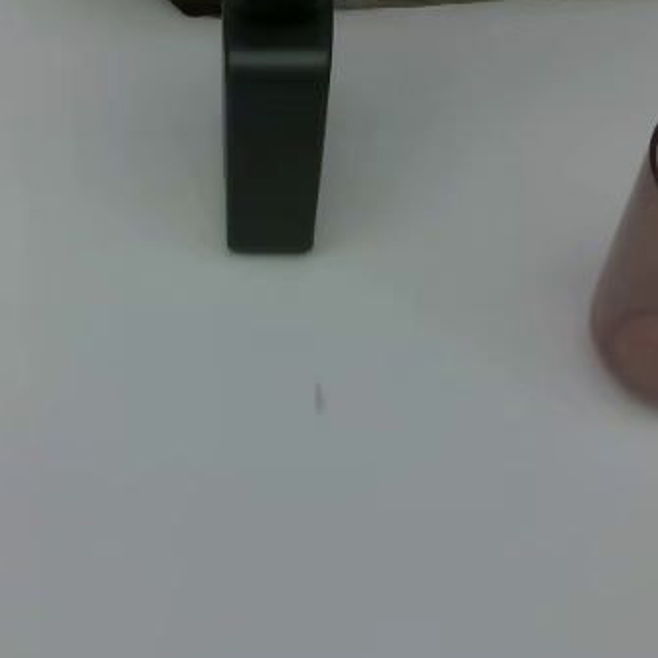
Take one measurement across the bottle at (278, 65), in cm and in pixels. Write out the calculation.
Actual size: about 3.3 cm
Endpoints: (224, 65), (330, 65)
Size in the image = 330 - 224 = 106 px
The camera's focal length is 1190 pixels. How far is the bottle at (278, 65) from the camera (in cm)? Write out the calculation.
Depth = focal length * actual size / size in the image = 1190 * 3.3 / 106 = 37.0 cm
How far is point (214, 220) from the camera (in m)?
0.46
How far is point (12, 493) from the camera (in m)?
0.39
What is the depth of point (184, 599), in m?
0.37
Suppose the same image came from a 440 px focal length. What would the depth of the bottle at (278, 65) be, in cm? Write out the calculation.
Depth = focal length * actual size / size in the image = 440 * 3.3 / 106 = 13.7 cm
